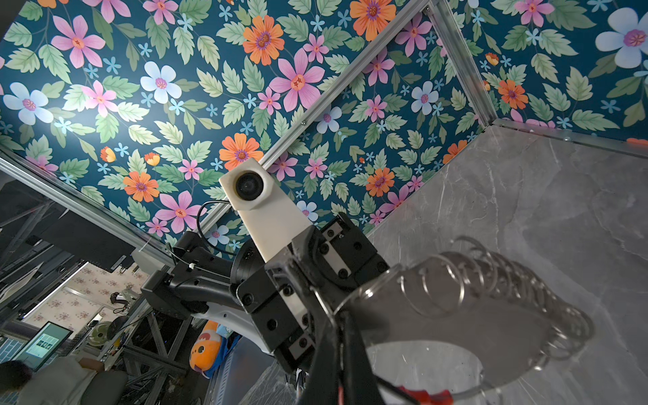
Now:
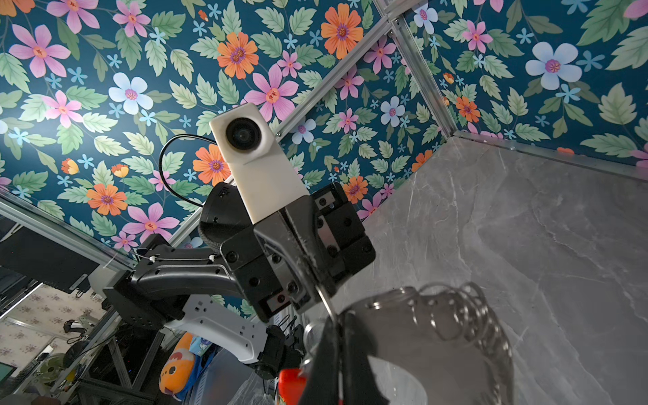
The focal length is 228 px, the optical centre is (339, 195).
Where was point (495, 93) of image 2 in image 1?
[550, 75]
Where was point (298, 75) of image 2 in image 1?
[324, 60]
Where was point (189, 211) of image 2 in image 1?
[216, 200]
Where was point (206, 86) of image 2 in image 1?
[231, 74]
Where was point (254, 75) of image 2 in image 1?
[280, 61]
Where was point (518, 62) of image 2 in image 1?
[586, 36]
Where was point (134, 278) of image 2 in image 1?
moved
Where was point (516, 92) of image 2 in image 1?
[579, 73]
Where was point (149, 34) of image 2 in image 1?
[177, 21]
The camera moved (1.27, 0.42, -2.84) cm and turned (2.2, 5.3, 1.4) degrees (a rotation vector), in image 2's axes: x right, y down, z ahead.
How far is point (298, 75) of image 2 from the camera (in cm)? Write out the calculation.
Same point in image 1: (324, 60)
Lens distortion: small, but non-square pixels can throw off triangulation
Estimated depth ~ 64.1 cm
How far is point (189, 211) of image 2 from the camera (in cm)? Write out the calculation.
Same point in image 1: (216, 200)
Lens distortion: small
Without the rotation = (216, 200) rotated by (-2.2, -5.3, -1.4) degrees = (187, 213)
Parallax in x = 187 - 189 = -2 px, too small to triangulate
Estimated depth ~ 69.4 cm
